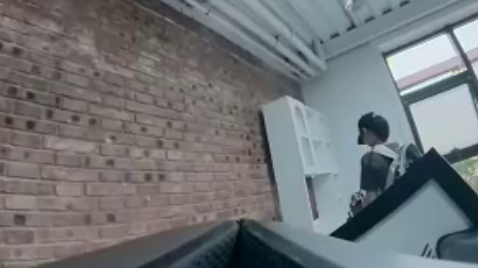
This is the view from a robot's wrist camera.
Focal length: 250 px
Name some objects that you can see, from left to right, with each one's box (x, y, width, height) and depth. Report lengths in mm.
white cabinet: [263, 97, 74, 133]; 2013 mm
black cap: [358, 112, 31, 29]; 1528 mm

